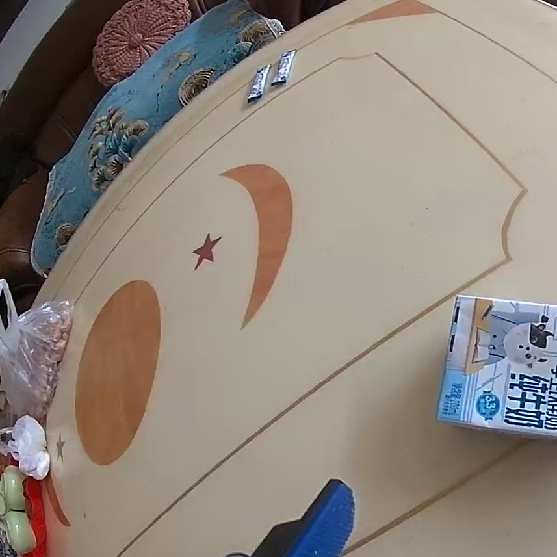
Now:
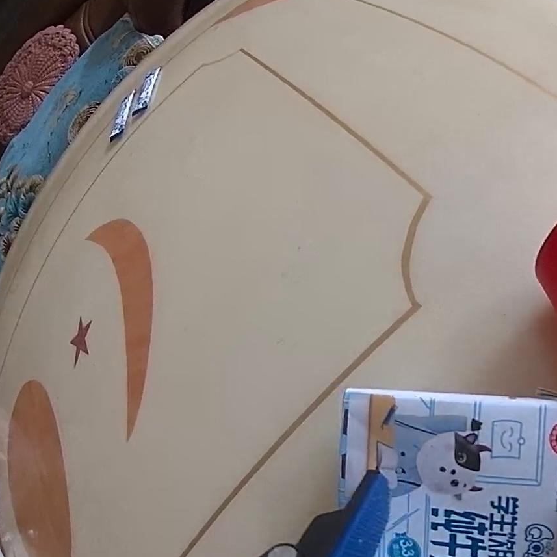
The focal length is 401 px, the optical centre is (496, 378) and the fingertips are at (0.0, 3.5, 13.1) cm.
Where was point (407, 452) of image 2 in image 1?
[498, 335]
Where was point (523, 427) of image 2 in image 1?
out of view
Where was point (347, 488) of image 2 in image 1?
[454, 358]
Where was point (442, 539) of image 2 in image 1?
[516, 395]
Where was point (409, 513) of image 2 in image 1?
[495, 377]
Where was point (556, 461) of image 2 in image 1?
out of view
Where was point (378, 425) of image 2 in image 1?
[479, 317]
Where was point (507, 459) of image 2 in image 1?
out of view
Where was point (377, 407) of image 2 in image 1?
[479, 306]
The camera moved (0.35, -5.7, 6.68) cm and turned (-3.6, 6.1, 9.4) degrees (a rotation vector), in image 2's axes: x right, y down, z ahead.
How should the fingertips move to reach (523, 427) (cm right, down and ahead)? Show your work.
In image 1: out of view, so can't triangulate
Estimated depth ≈ 12.1 cm
Right of the camera = (x − centre x) × depth ÷ focal length = (523 − 496) × 12.1 ÷ 401 = 0.8 cm
Down from the camera = (y − centre y) × depth ÷ focal length = (427 − 378) × 12.1 ÷ 401 = 1.5 cm
Offset = (right, down, depth) − fingertips = (0.8, 1.5, 12.1) − (0.0, 3.5, 13.1) = (0.8, -2.0, -1.0) cm
Would the fingertips close on that exact spot? no
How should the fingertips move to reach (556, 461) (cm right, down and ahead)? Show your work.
In image 1: out of view, so can't triangulate
Estimated depth ≈ 11.9 cm
Right of the camera = (x − centre x) × depth ÷ focal length = (556 − 496) × 11.9 ÷ 401 = 1.8 cm
Down from the camera = (y − centre y) × depth ÷ focal length = (461 − 378) × 11.9 ÷ 401 = 2.5 cm
Offset = (right, down, depth) − fingertips = (1.8, 2.5, 11.9) − (0.0, 3.5, 13.1) = (1.8, -1.0, -1.2) cm
Would the fingertips close on that exact spot? maybe
